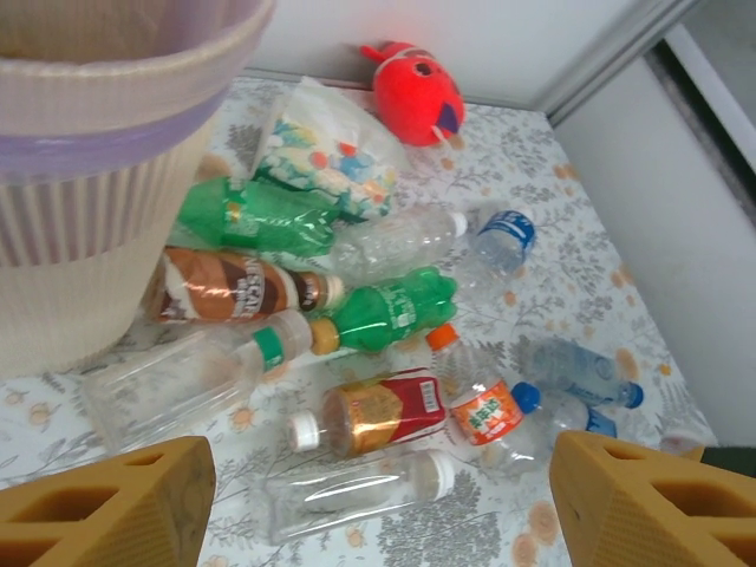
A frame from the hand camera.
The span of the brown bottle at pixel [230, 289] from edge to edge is 5 cm.
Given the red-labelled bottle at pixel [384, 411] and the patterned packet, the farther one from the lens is the patterned packet.
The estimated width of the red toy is 10 cm.
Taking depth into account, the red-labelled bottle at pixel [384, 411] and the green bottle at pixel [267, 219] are 19 cm apart.
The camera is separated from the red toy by 52 cm.
